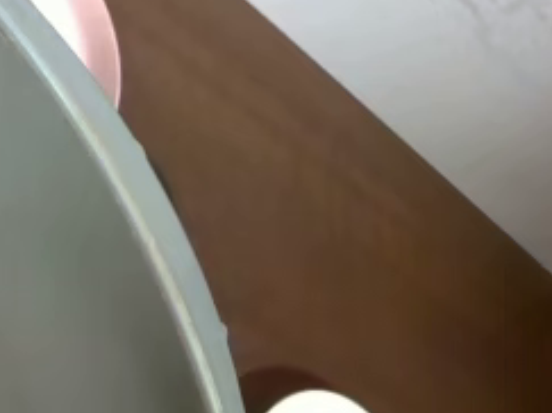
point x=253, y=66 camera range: 58.6cm
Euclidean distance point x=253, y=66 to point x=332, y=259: 16.4cm
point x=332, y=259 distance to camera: 56.8cm
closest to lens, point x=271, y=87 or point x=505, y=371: point x=271, y=87
